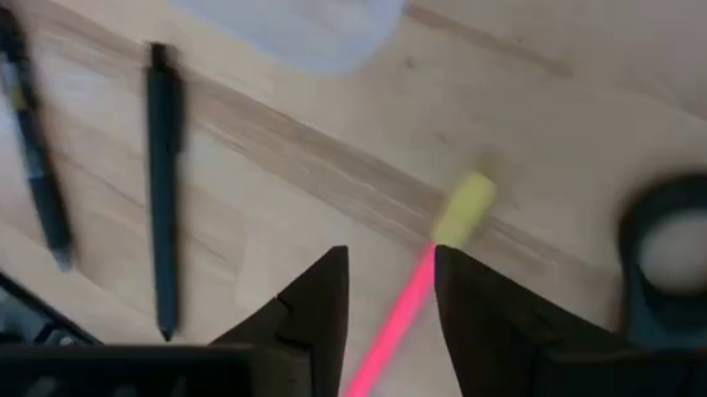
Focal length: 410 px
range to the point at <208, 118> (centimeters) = 15.3
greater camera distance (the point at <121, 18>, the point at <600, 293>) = point at <121, 18>
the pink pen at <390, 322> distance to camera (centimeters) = 15.1
